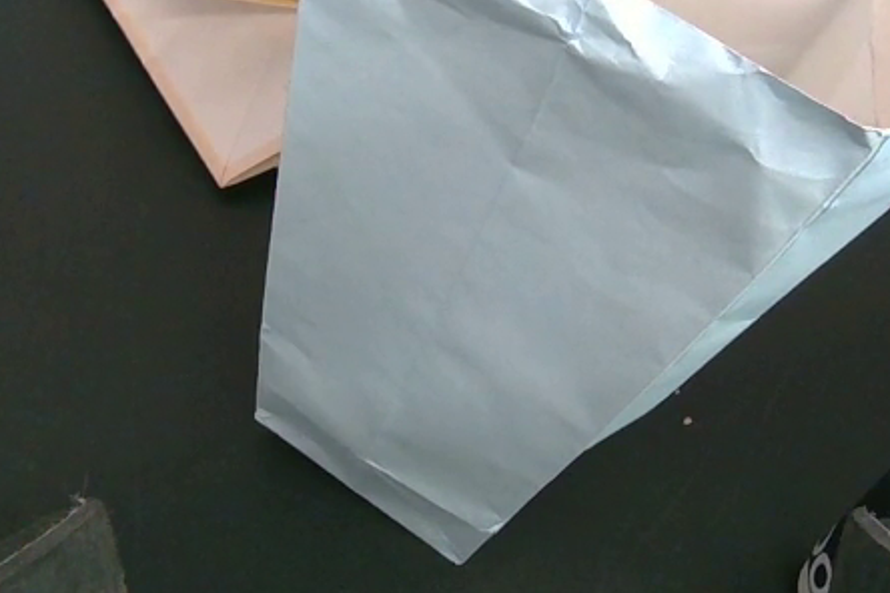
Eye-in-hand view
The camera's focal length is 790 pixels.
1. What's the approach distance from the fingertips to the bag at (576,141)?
8.3cm ahead.
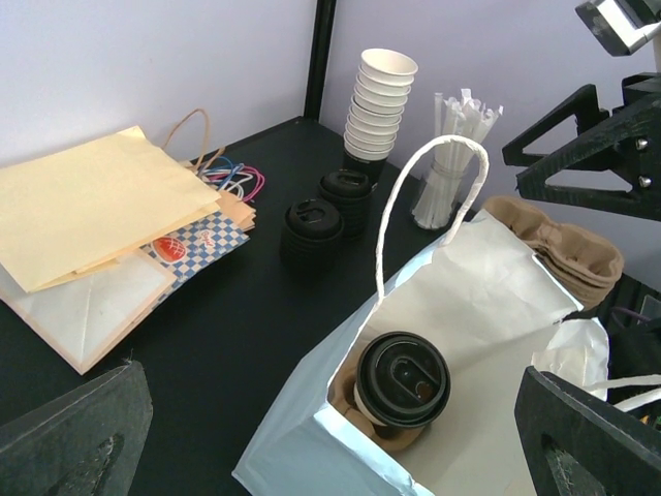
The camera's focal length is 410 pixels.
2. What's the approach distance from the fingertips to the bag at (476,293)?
23.9cm ahead.
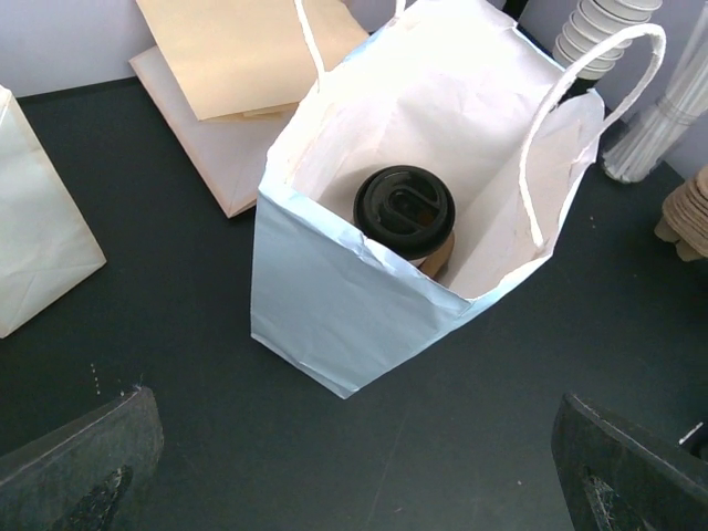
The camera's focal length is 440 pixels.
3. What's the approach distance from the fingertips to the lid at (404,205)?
29.0cm ahead.
